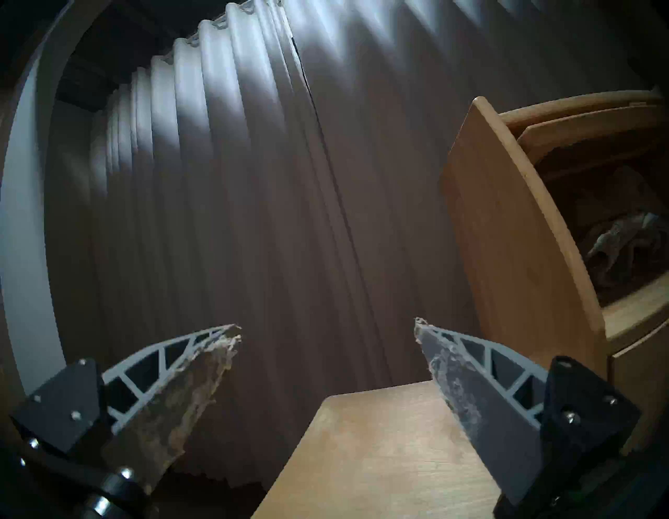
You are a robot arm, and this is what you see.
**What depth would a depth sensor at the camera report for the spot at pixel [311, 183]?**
Roughly 111.0 cm.

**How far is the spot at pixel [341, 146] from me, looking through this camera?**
Roughly 109.1 cm.

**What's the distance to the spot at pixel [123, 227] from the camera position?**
Roughly 140.2 cm.

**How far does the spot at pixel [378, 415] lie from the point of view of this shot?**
Roughly 42.3 cm.

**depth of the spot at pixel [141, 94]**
Roughly 145.2 cm.

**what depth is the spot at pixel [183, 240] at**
Roughly 125.6 cm.

